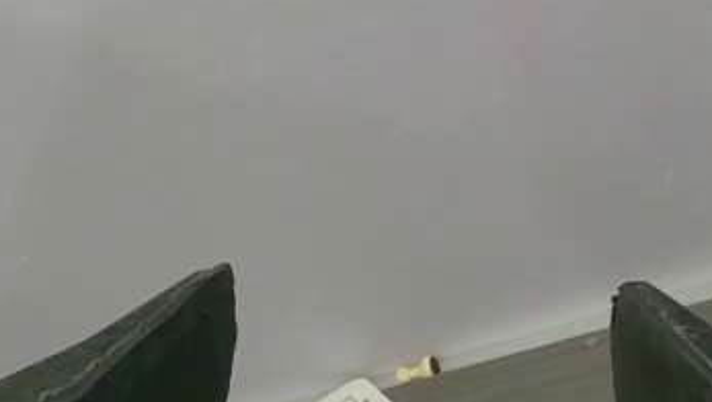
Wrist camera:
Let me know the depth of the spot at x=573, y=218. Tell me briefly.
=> The depth is 27.9 inches.
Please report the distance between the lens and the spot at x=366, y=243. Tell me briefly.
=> Looks like 28.7 inches.
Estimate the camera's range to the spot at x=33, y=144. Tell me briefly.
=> Its depth is about 26.6 inches.
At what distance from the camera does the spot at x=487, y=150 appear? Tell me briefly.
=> The depth is 26.4 inches.
